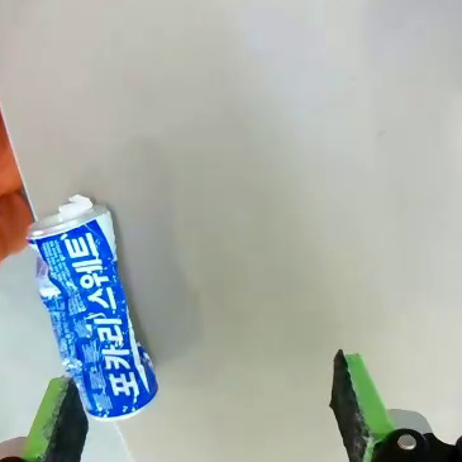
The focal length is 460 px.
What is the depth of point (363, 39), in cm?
23.0
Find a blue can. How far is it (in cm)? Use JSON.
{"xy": [93, 328], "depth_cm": 25.8}
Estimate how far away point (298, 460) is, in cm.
32.1
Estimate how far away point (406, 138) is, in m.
0.244
